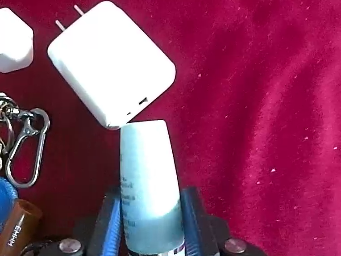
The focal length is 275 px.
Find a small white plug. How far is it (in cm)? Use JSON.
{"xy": [4, 45], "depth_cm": 12.1}
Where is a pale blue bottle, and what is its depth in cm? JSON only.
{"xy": [151, 201], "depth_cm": 10.4}
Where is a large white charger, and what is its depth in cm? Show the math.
Location: (110, 62)
Edge pixels: (75, 93), (146, 33)
Span in the image = sqrt((146 - 75)^2 + (93 - 33)^2) = 93 px
Real span ≈ 4.2 cm
Depth = focal length * real span / span in the image = 275 * 4.2 / 93 = 12.4 cm
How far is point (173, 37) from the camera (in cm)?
14.5
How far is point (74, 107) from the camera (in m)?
0.142
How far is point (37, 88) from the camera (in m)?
0.144
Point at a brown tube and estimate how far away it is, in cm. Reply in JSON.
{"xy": [17, 233], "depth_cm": 11.9}
